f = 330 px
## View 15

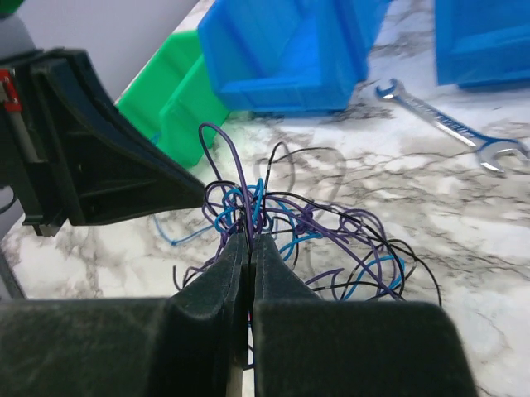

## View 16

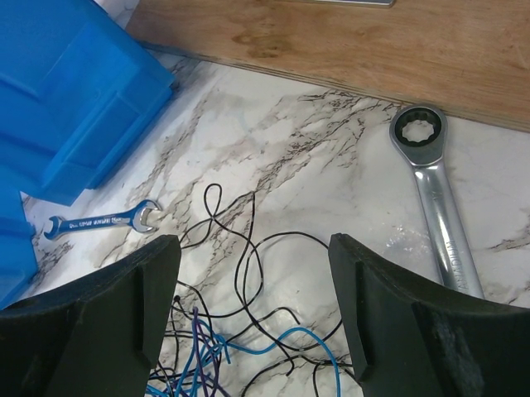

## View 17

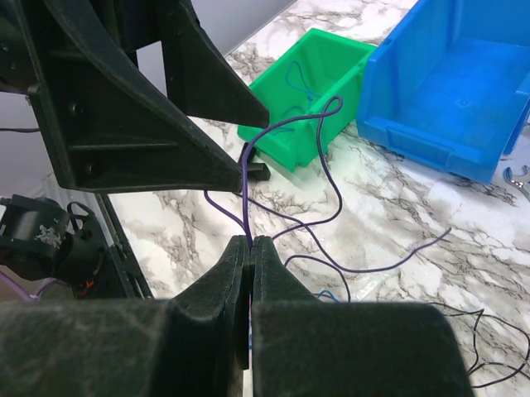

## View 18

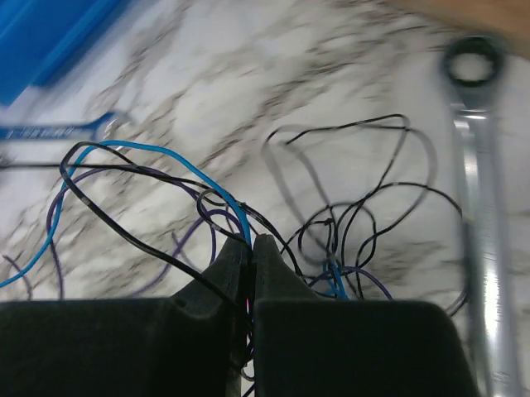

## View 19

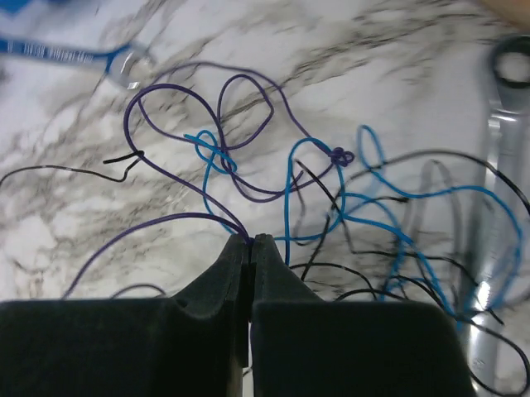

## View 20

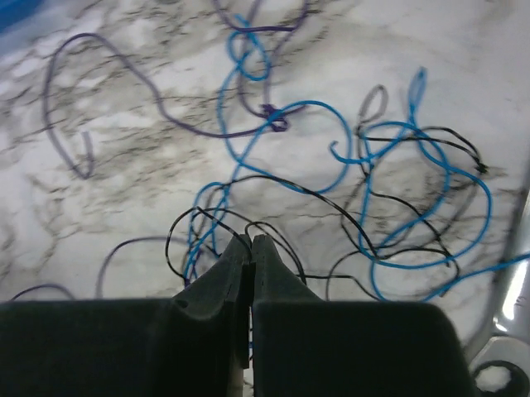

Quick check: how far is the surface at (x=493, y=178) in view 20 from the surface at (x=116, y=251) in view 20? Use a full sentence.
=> The surface at (x=116, y=251) in view 20 lies at a distance from the surface at (x=493, y=178) in view 20 of about 22.6 cm.
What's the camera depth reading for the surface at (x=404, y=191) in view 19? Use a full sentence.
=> Along the camera's viewing axis, the surface at (x=404, y=191) in view 19 is 17.9 cm out.
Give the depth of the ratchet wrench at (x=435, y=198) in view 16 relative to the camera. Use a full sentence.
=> The distance from the camera to the ratchet wrench at (x=435, y=198) in view 16 is 18.5 cm.
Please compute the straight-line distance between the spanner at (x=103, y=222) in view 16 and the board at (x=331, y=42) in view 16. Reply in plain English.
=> Straight-line distance, the spanner at (x=103, y=222) in view 16 to the board at (x=331, y=42) in view 16: 24.7 cm.
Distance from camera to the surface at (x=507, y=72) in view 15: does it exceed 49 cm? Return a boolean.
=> false
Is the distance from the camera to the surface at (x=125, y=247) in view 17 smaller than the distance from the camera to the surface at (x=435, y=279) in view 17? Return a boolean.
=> false
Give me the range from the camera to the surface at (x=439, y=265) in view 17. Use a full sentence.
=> The range from the camera to the surface at (x=439, y=265) in view 17 is 32.2 cm.
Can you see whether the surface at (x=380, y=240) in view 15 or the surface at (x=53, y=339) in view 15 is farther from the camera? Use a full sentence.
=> Of the surface at (x=380, y=240) in view 15 and the surface at (x=53, y=339) in view 15, the more distant from the viewpoint is the surface at (x=380, y=240) in view 15.
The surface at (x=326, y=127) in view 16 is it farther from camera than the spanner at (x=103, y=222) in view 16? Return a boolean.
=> false
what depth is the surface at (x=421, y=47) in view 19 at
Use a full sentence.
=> The photo places the surface at (x=421, y=47) in view 19 at a depth of 17.7 cm.
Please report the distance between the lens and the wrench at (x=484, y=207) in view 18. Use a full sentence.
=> From where the picture was taken, the wrench at (x=484, y=207) in view 18 is about 16.0 cm away.
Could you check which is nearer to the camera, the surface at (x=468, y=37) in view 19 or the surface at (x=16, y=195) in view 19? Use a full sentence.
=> Of the surface at (x=16, y=195) in view 19 and the surface at (x=468, y=37) in view 19, the one nearer the lens is the surface at (x=468, y=37) in view 19.
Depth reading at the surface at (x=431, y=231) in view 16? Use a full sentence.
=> Along the camera's viewing axis, the surface at (x=431, y=231) in view 16 is 18.5 cm out.
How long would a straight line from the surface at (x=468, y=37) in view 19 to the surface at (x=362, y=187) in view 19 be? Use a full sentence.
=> In the real scene, the surface at (x=468, y=37) in view 19 and the surface at (x=362, y=187) in view 19 are separated by 9.7 cm, point to point.
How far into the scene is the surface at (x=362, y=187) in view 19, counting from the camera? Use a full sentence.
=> The distance between the lens and the surface at (x=362, y=187) in view 19 is 18.3 cm.
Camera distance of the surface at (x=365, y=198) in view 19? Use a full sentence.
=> Seen from the camera, the surface at (x=365, y=198) in view 19 lies at a depth of 18.3 cm.
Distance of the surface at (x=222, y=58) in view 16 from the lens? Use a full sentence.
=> The estimated depth of the surface at (x=222, y=58) in view 16 from the camera is 27.7 cm.
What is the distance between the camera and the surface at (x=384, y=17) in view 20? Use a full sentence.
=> The camera is separated from the surface at (x=384, y=17) in view 20 by 16.9 cm.
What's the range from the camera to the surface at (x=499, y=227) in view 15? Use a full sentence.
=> In camera coordinates, the surface at (x=499, y=227) in view 15 has a depth of 21.5 cm.
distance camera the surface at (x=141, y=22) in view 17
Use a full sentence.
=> The surface at (x=141, y=22) in view 17 sits 19.4 cm from the camera.
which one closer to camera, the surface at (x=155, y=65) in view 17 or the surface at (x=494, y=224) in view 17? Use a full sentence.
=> Of the surface at (x=494, y=224) in view 17 and the surface at (x=155, y=65) in view 17, the one nearer the lens is the surface at (x=494, y=224) in view 17.
